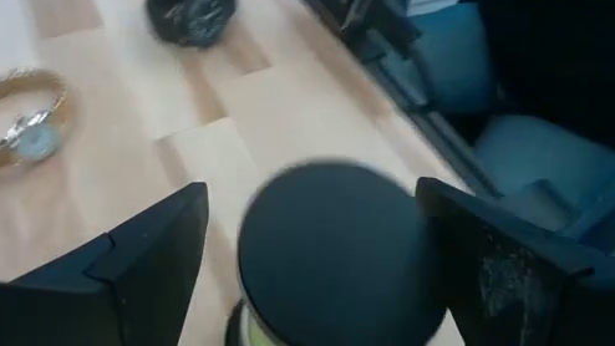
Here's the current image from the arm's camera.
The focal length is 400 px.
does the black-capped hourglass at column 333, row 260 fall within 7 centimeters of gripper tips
Yes
